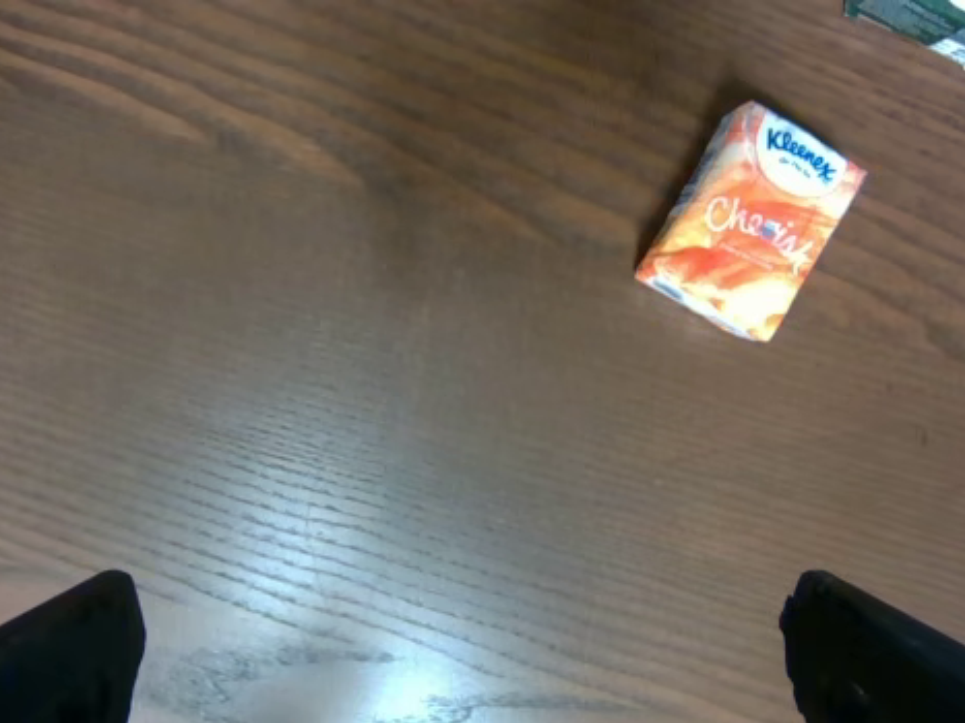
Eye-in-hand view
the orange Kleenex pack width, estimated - 5 cm
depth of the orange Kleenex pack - 24 cm
